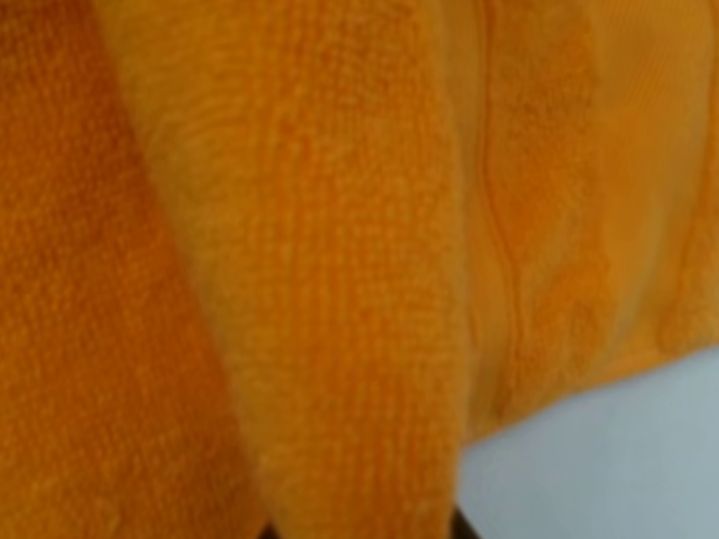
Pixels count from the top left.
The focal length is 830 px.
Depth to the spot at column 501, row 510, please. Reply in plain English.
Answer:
I'd say 22.0 centimetres.
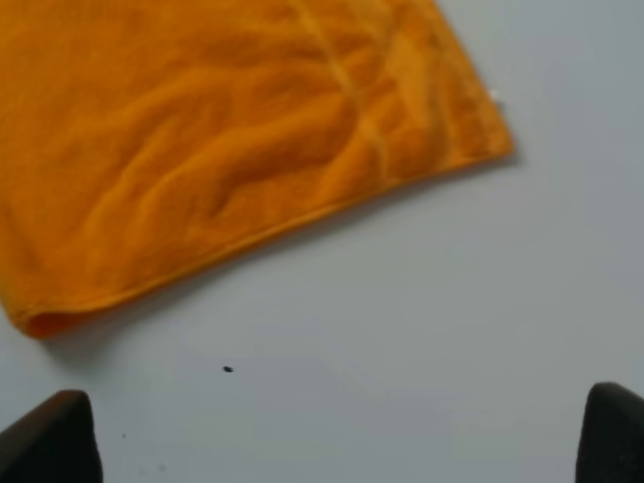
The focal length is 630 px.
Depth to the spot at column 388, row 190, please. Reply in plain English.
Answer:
I'd say 40.3 centimetres.
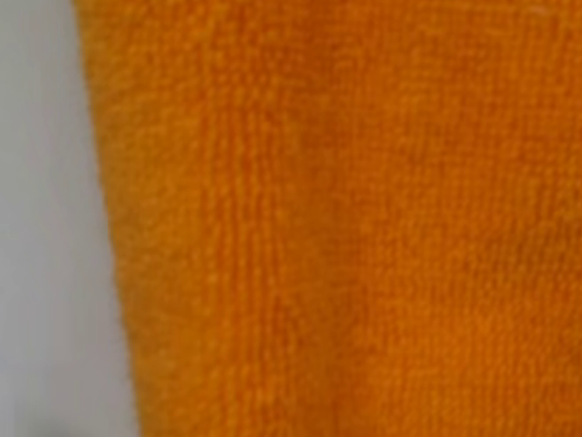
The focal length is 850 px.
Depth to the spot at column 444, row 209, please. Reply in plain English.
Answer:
I'd say 11.6 centimetres.
